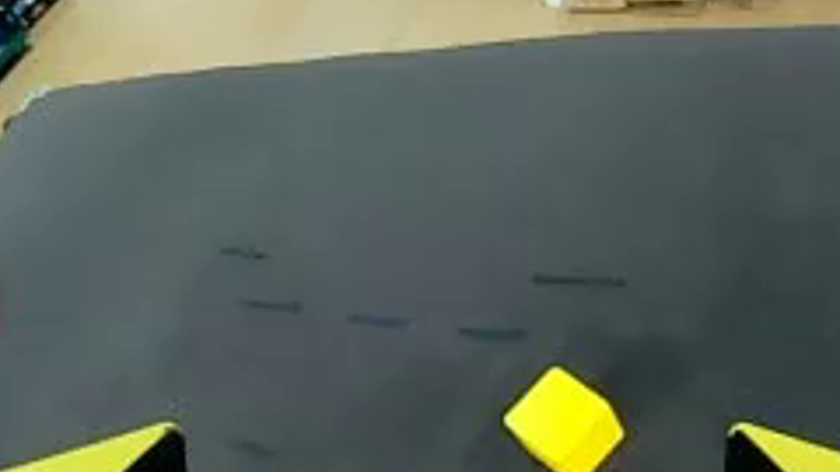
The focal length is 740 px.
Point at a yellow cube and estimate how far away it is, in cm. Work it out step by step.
Location: (565, 421)
Edge pixels: (535, 458), (597, 396)
Size in pixels = √((597 - 535)² + (458 - 396)²) = 88 px
Real size ≈ 3.3 cm
Depth = focal length × real size / size in pixels = 740 × 3.3 / 88 = 27.8 cm
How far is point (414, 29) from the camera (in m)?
2.000
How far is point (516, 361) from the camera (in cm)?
32.6
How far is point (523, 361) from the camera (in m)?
0.325
